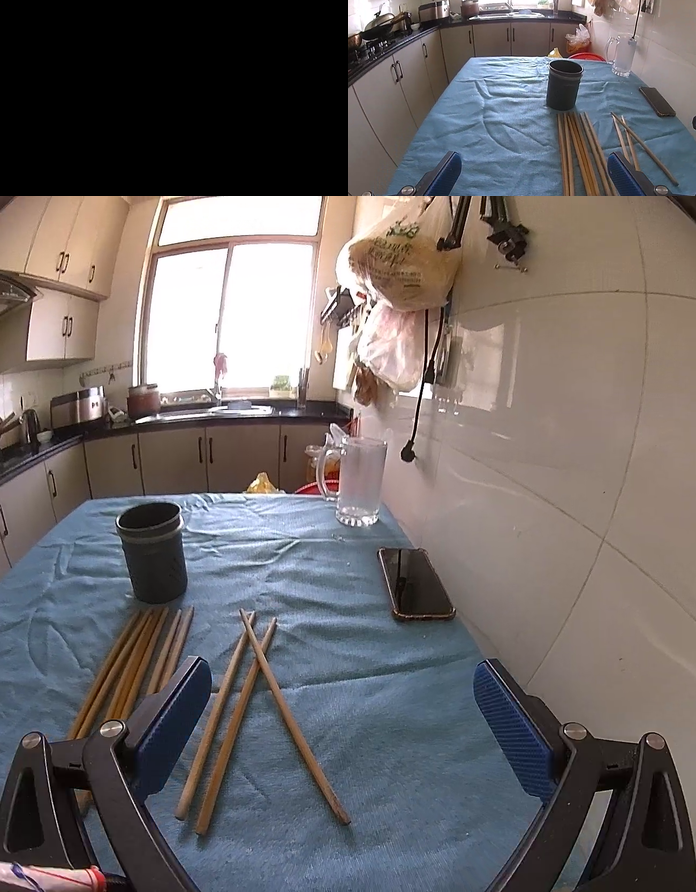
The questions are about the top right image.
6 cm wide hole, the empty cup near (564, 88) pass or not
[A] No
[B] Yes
[A]
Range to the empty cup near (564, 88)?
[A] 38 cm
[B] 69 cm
[A]
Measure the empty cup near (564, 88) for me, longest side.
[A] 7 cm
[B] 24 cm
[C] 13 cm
[C]
